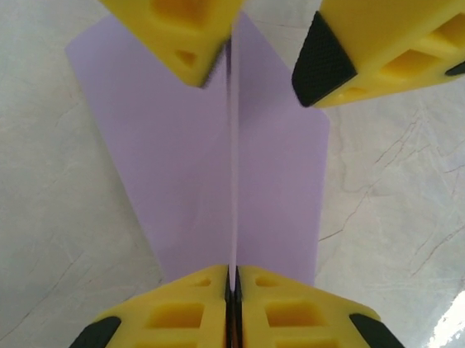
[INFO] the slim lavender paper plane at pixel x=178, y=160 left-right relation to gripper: Left.
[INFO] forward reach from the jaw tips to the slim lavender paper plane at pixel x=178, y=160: 6.2 cm.
